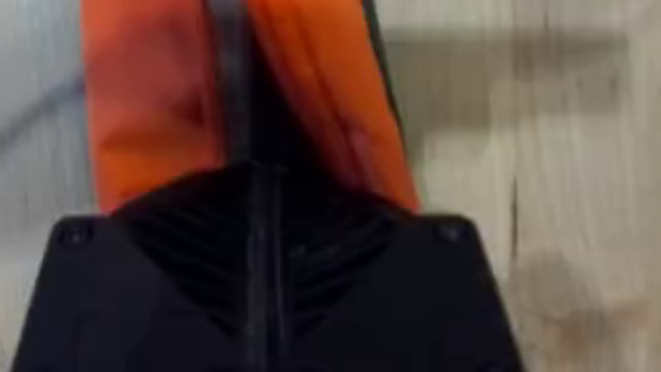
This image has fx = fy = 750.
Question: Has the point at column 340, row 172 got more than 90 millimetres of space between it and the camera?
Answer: yes

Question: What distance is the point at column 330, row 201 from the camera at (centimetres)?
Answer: 17.7 centimetres

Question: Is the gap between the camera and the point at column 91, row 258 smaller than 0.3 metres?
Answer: yes

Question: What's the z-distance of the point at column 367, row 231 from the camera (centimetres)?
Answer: 17.1 centimetres

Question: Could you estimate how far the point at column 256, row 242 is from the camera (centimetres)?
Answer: 16.7 centimetres

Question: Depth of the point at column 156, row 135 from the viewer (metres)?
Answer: 0.195 metres

